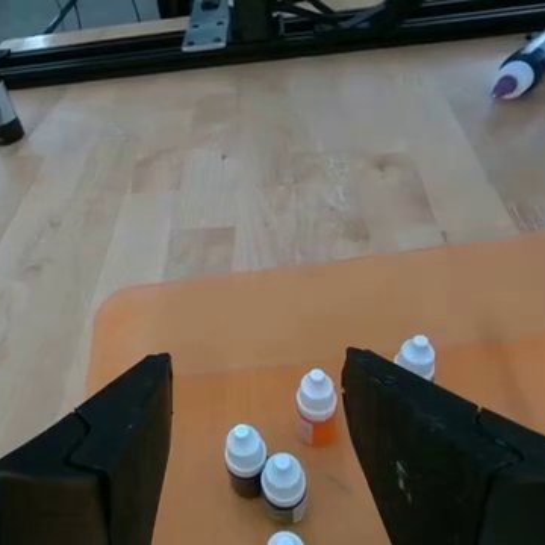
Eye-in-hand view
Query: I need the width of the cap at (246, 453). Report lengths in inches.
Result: 0.6 inches.
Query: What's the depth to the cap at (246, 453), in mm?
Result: 201 millimeters.
